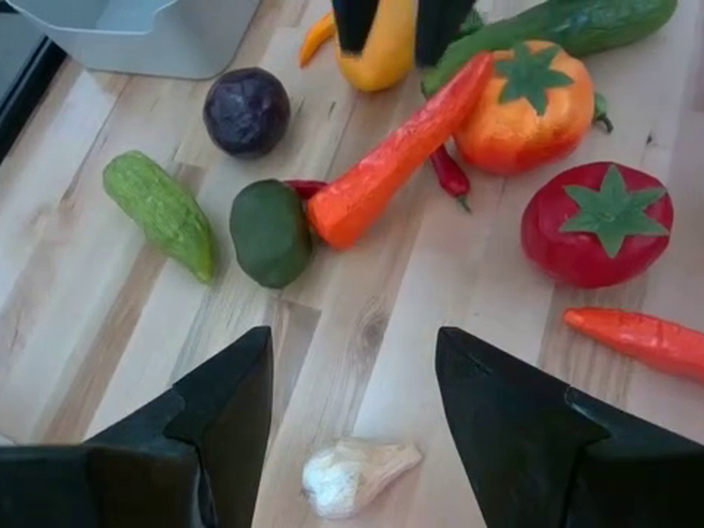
How far off is pixel (56, 439) from whoever took this picture? Give it in m. Use a full sentence.
In camera coordinates, pixel (56, 439) has a depth of 0.314 m.

Quick one: pixel (72, 298) nearer the lens than pixel (563, 354)?
No

Of the two, the orange tomato at (527, 109) and pixel (203, 153), which one is farther back? Use a full sentence.
Between pixel (203, 153) and the orange tomato at (527, 109), the one that lies farther from the camera is pixel (203, 153).

Range to pixel (615, 365)? Give it in m. Use a full sentence.
Pixel (615, 365) is at a depth of 0.268 m.

Which is nearer to us in this shot, pixel (380, 396) or pixel (33, 280)? Use a full sentence.
Comparing how far pixel (380, 396) and pixel (33, 280) are from the camera, the nearer is pixel (380, 396).

